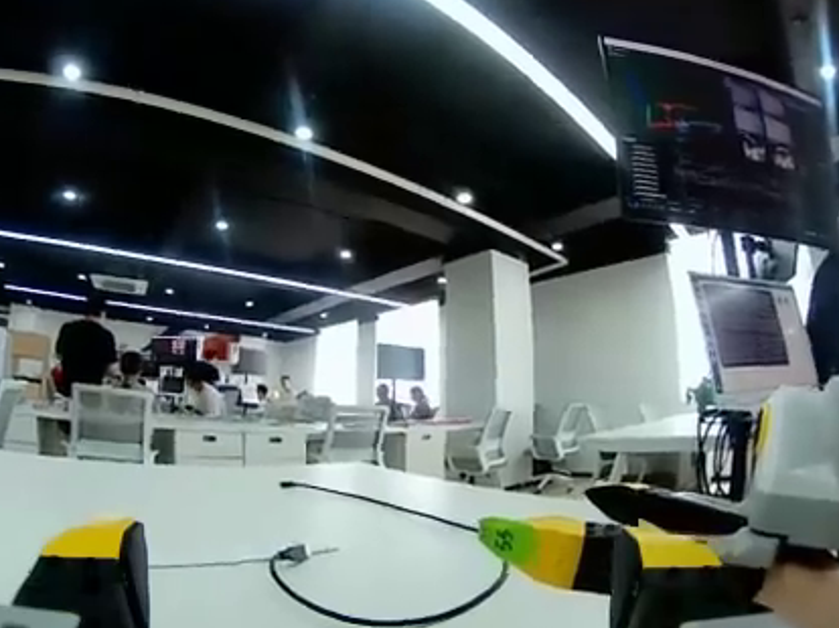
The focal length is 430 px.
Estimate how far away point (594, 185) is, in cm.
370.5
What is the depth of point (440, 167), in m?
3.637
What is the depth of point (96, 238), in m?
4.582
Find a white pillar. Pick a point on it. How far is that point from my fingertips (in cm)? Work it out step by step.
Where the fingertips would meet: pixel (361, 490), depth ≈ 12.4 cm
White pillar: pixel (489, 365), depth ≈ 441.7 cm
Forward = object depth − fingertip depth = 441.7 − 12.4 = 429.3 cm
Right of the fingertips ≈ 126.7 cm
Down from the fingertips ≈ 37.1 cm
Straight-line distance = √(forward² + right² + down²) = √(429.3² + 126.7² + 37.1²) = 449.1 cm
